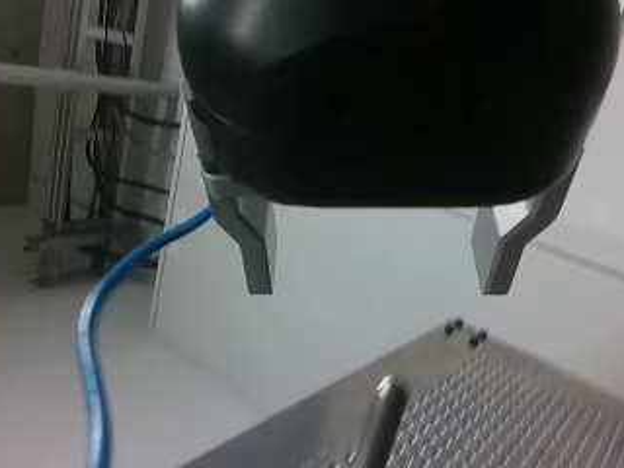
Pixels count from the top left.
Of pixel (213,320) and pixel (410,312), the one sitting further away is pixel (213,320).
The estimated depth of pixel (299,318) from the camera is one hundred forty-three centimetres.
Pixel (10,69) sits one hundred fifty-one centimetres from the camera.
Looking at pixel (123,309) and pixel (47,80), what sits nearer the lens is pixel (47,80).
In camera coordinates, pixel (30,429) has a depth of one hundred thirty-one centimetres.
Pixel (213,320) and pixel (123,309) sit about forty-three centimetres from each other.
